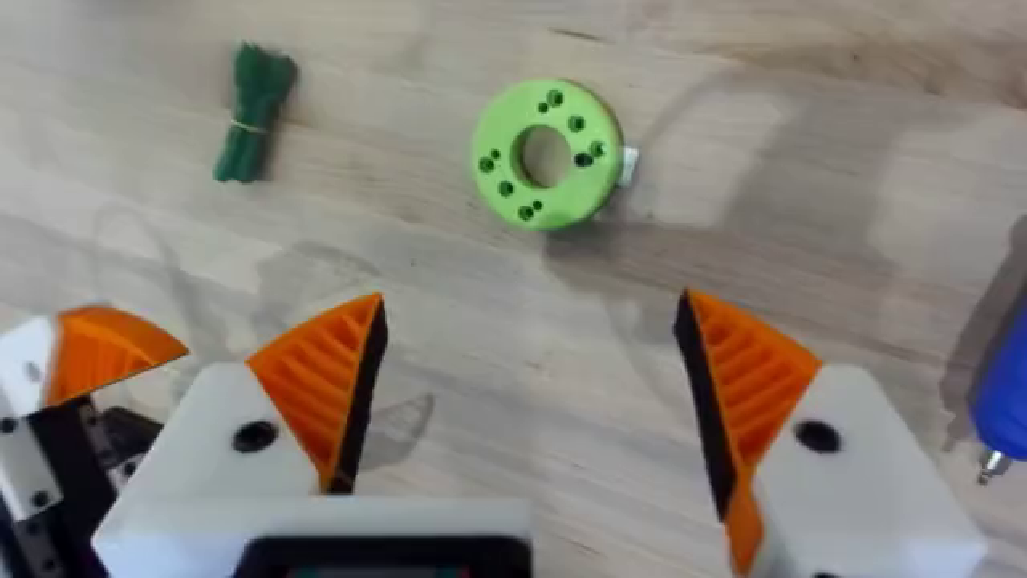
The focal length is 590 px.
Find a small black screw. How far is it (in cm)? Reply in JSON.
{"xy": [254, 435], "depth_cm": 11.5}
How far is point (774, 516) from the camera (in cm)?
10.3
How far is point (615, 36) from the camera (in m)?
0.337
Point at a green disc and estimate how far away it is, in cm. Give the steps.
Location: (539, 103)
Edges: (472, 154), (621, 154)
Size in the image = 621 - 472 = 149 px
Real size ≈ 9.0 cm
Depth = focal length × real size / size in the image = 590 × 9.0 / 149 = 35.6 cm
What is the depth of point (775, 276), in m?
0.338
